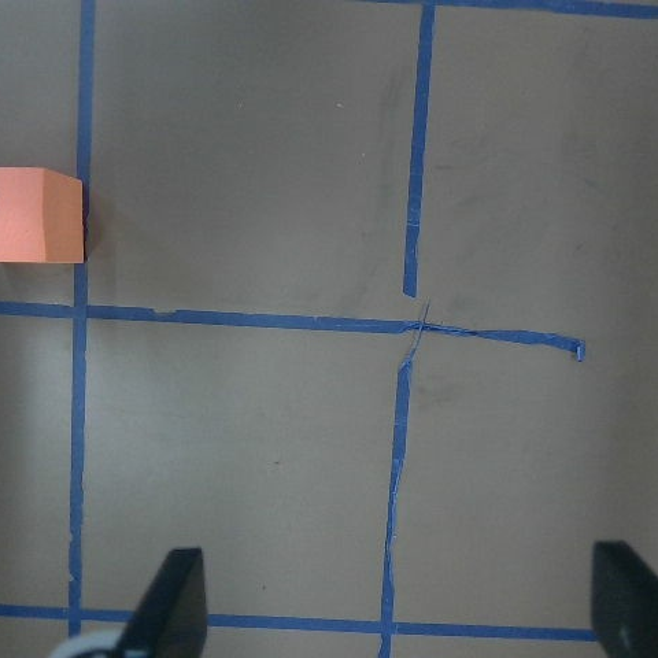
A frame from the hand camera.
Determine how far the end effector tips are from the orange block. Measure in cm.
35 centimetres

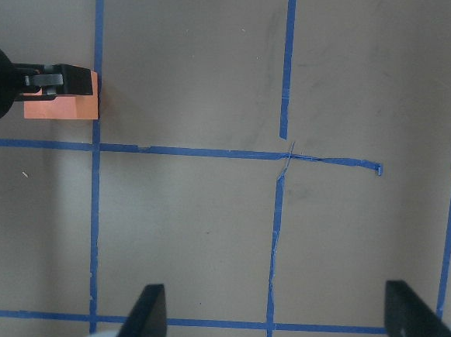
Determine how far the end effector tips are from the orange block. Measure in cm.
35 centimetres

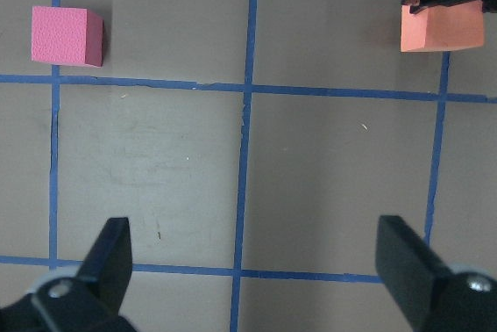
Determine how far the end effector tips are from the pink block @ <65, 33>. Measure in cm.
37 centimetres

